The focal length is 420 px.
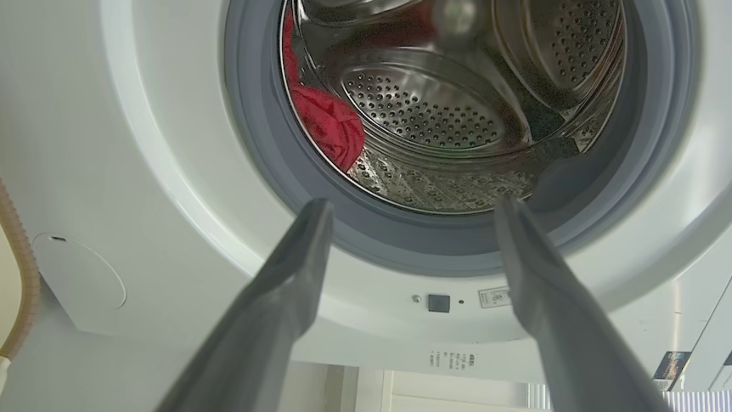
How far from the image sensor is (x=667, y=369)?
0.394m

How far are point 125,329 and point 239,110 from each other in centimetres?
34.6

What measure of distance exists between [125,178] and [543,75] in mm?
577

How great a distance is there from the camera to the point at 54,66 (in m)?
0.351

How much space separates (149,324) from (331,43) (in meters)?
0.478

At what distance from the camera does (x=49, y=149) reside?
40.3 centimetres

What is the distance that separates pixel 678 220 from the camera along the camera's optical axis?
31.6 cm

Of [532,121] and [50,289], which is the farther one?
[532,121]

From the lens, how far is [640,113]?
27.9 cm

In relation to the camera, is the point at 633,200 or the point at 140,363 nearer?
the point at 633,200

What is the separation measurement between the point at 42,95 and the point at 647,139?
1.581ft

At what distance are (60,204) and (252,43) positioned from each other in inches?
10.50

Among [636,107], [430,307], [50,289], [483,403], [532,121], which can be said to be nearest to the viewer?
[636,107]

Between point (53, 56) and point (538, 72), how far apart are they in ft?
1.958

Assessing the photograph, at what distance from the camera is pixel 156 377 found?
762mm

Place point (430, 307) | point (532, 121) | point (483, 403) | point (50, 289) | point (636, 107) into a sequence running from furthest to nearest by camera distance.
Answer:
point (483, 403) > point (532, 121) > point (50, 289) > point (430, 307) > point (636, 107)

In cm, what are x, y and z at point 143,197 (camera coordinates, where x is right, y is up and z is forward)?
(-20.0, 0.8, 40.9)

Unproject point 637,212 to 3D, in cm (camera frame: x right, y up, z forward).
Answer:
(22.3, -0.6, 32.3)

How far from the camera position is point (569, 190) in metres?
0.368

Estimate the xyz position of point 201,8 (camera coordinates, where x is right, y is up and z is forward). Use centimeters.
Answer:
(-12.0, 14.4, 31.8)

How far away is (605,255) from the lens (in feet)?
1.158

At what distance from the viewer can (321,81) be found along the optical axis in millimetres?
724

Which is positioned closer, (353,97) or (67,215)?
(67,215)
